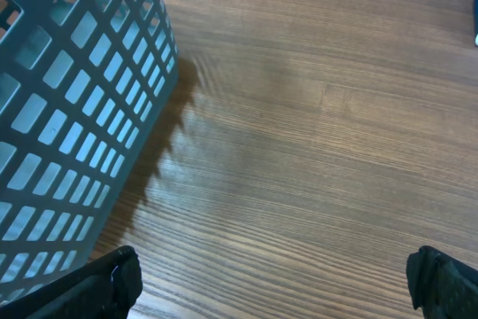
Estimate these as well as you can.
gripper advance to level with the basket @ (x=86, y=51) (cm):
16.2
left or right from the jaws to the basket @ (x=86, y=51):
left
hand-cam up/down offset from the tool axis to the basket @ (x=86, y=51) (cm; count up as positive):
5.1
